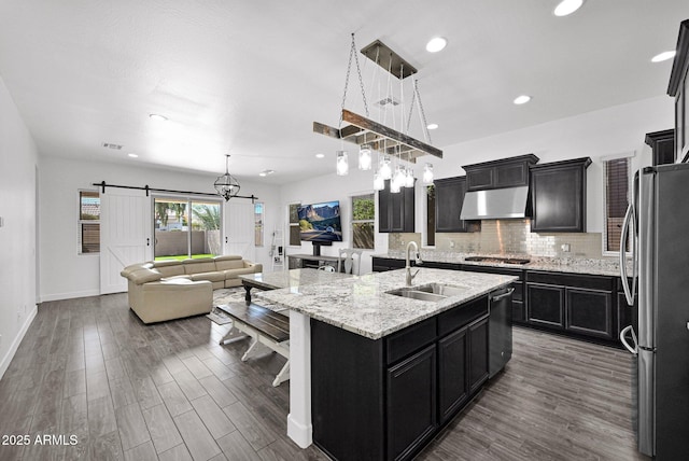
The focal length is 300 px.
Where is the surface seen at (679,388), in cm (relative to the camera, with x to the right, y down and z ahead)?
(183, 86, 163)

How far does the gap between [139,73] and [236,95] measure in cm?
89

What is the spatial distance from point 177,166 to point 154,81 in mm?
4231

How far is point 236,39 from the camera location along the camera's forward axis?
234 centimetres

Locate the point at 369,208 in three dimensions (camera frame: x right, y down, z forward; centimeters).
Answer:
(59, -51, 693)

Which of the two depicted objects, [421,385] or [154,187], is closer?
[421,385]

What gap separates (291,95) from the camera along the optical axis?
334 centimetres

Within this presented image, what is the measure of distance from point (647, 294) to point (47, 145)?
792 cm

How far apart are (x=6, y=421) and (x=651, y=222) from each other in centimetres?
440

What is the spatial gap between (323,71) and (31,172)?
5145 millimetres

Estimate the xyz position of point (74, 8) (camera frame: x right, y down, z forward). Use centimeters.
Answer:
(-182, -150, 202)

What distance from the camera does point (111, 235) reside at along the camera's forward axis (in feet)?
21.4

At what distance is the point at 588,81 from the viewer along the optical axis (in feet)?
10.1

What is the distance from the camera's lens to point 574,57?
2.66 m

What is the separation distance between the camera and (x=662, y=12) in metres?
2.11

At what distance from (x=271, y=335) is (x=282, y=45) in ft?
7.93

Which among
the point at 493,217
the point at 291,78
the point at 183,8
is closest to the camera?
the point at 183,8

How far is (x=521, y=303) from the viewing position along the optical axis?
3.94 meters

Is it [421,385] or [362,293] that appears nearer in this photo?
[421,385]

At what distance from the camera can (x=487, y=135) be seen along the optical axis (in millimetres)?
4758

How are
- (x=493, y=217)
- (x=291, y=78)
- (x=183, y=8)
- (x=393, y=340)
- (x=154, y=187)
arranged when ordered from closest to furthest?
(x=393, y=340) < (x=183, y=8) < (x=291, y=78) < (x=493, y=217) < (x=154, y=187)

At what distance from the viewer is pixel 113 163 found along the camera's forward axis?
647 centimetres

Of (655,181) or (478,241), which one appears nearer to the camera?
(655,181)
